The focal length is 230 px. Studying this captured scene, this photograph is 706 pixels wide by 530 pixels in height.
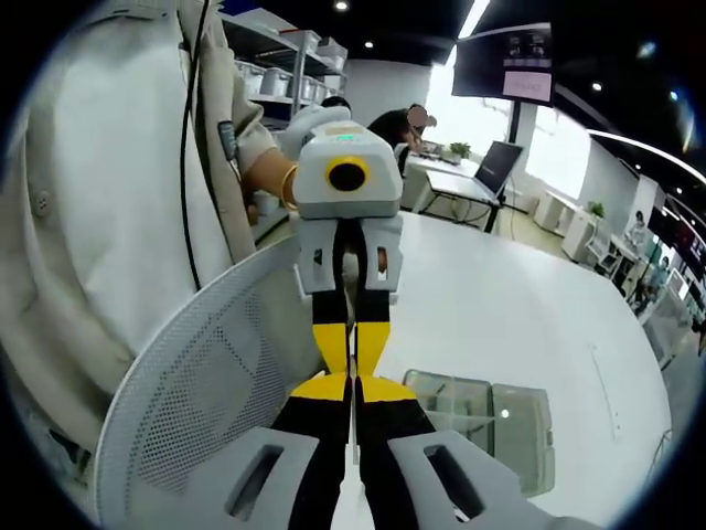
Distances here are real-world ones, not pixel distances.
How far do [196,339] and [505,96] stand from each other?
103.7cm

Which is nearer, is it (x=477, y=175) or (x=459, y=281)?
(x=459, y=281)

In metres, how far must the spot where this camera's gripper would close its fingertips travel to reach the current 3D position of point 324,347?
0.028

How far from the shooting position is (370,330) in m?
0.143

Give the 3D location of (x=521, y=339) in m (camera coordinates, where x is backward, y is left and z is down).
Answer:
(-0.341, -0.313, 0.130)

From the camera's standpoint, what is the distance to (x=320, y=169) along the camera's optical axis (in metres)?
0.131

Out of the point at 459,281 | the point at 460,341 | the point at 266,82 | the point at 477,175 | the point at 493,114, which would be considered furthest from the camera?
the point at 493,114

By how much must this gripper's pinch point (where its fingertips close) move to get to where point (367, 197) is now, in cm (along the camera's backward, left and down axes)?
(-2.3, -0.5, -11.0)

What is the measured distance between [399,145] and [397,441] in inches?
95.89

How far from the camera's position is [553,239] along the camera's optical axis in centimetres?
297.4

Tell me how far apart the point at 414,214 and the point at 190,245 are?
0.699m

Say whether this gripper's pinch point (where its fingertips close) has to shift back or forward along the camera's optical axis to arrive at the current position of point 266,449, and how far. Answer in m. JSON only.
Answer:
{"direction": "back", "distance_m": 0.078}

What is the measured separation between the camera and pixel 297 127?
0.446 ft

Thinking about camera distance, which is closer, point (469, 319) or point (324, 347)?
point (324, 347)

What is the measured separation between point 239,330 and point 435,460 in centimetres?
21.4

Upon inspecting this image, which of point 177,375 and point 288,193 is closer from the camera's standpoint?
point 177,375

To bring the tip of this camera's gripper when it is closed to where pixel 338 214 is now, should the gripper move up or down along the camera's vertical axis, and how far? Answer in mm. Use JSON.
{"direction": "up", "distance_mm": 102}

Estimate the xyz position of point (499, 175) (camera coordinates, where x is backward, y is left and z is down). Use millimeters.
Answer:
(-708, -552, -360)

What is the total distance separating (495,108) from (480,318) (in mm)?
4786

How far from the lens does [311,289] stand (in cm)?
14.9

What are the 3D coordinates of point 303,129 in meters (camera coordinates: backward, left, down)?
(-0.136, 0.034, -0.096)

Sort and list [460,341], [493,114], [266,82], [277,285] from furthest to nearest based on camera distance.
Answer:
1. [493,114]
2. [266,82]
3. [460,341]
4. [277,285]

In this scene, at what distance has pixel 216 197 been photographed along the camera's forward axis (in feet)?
0.746

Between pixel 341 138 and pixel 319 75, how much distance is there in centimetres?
357.1

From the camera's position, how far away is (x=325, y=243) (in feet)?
0.538

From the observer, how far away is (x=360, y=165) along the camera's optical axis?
12.6 cm

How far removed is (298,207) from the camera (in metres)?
0.159
